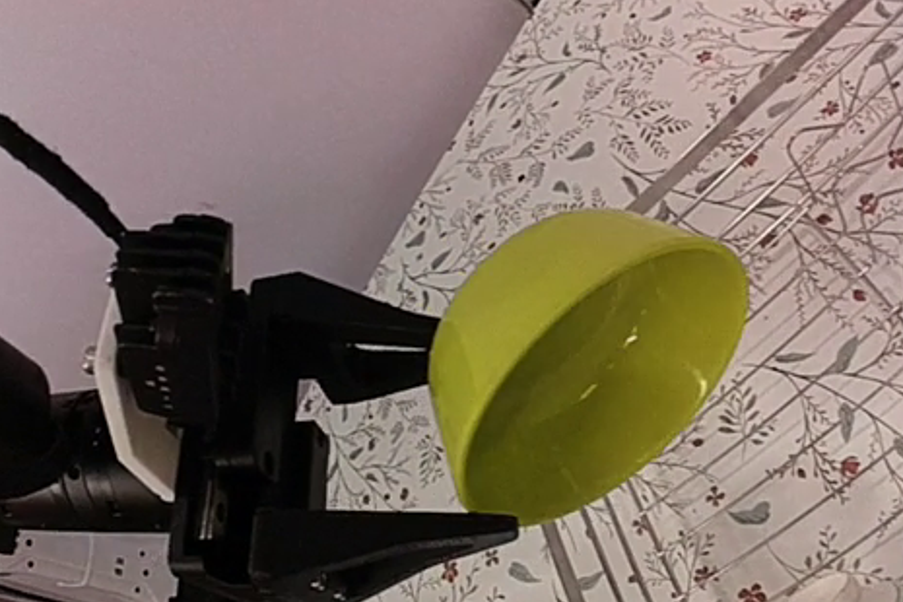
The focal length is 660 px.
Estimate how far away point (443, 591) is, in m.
0.52
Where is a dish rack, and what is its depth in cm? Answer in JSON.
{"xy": [869, 441], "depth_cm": 31.5}
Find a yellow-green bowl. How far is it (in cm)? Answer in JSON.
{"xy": [583, 344], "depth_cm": 22.4}
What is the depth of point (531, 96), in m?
0.67
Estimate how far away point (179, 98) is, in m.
0.64
